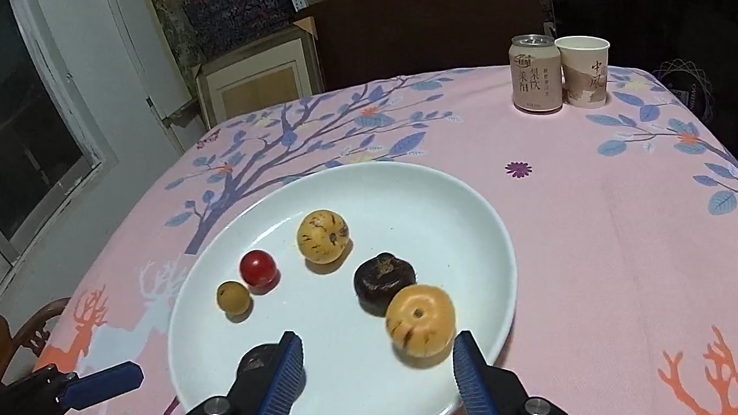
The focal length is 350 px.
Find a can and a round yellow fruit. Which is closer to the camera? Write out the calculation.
Can: at (534, 56), depth ≈ 32.6 cm
Round yellow fruit: at (324, 239), depth ≈ 25.6 cm
Comparison: 25.6 < 32.6
Closer: round yellow fruit
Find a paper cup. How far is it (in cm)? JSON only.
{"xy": [584, 56], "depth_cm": 30.9}
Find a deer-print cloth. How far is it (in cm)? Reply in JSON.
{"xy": [648, 244], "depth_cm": 21.0}
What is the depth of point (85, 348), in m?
0.29
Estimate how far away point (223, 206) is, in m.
0.41
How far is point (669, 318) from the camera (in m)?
0.17
